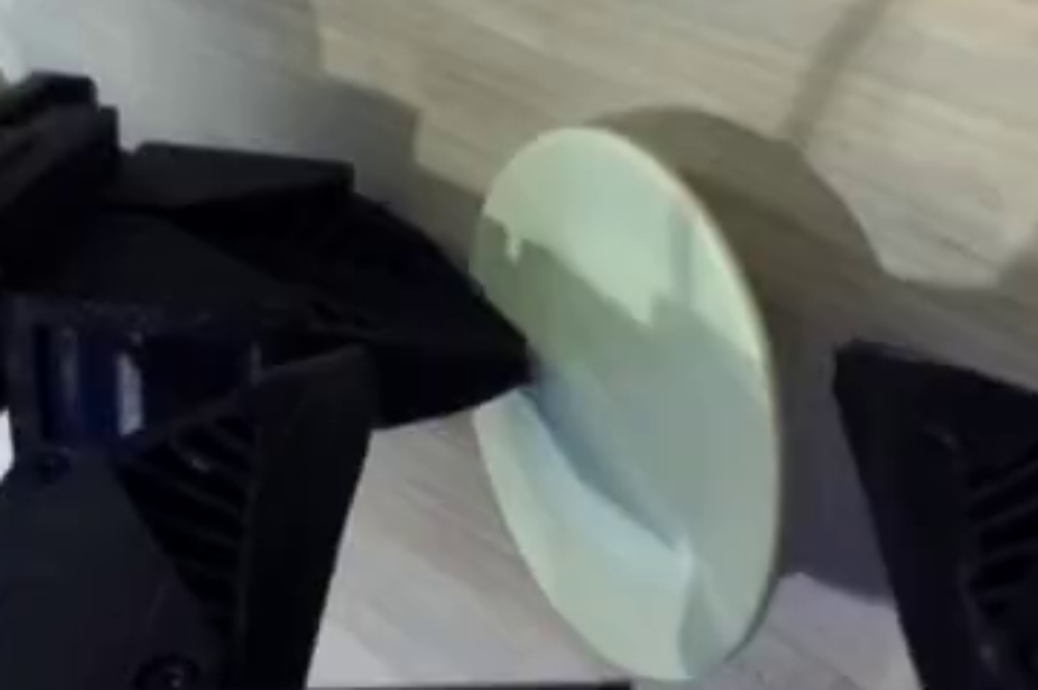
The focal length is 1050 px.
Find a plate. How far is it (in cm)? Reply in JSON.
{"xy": [636, 401], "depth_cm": 21.3}
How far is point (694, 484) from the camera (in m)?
0.201
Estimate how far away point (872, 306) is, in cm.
21.1
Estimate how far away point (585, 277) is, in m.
0.221
